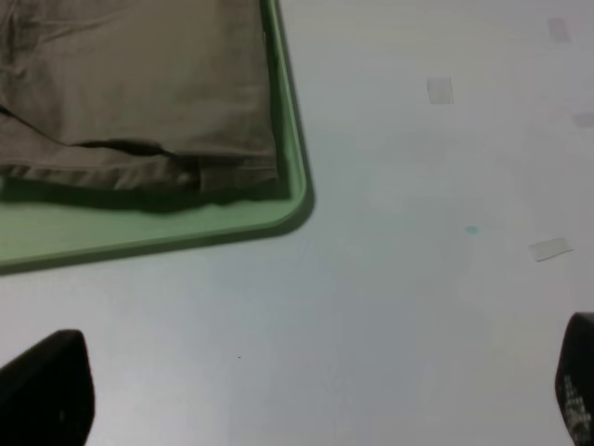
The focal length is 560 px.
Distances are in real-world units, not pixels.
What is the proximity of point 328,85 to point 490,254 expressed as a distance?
195 mm

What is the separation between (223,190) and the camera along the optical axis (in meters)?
0.425

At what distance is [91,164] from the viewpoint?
1.293ft

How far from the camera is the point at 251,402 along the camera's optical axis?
0.346 meters

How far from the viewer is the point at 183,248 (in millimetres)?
405

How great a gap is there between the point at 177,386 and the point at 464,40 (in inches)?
14.69

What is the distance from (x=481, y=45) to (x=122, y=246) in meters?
0.345

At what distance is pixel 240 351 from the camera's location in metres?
0.363

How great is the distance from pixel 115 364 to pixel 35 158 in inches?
6.20

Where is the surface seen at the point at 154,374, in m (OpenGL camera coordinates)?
(-0.089, -0.097, -0.357)

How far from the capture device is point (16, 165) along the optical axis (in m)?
0.396

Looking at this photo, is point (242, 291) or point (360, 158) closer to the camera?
point (242, 291)

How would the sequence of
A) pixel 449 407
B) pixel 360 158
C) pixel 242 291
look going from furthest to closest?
pixel 360 158 → pixel 242 291 → pixel 449 407

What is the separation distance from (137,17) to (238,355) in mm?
291

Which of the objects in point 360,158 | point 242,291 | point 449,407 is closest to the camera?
point 449,407

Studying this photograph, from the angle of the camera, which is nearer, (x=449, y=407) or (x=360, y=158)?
(x=449, y=407)

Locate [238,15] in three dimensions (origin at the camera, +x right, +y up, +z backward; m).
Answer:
(-0.047, 0.166, -0.461)

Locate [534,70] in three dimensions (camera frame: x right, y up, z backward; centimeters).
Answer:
(20.0, 12.6, -47.9)

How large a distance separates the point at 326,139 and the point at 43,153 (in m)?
0.209

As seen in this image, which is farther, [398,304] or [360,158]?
[360,158]

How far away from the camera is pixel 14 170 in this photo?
1.308 feet

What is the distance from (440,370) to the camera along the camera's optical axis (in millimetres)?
351

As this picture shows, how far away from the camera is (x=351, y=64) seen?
1.614 feet
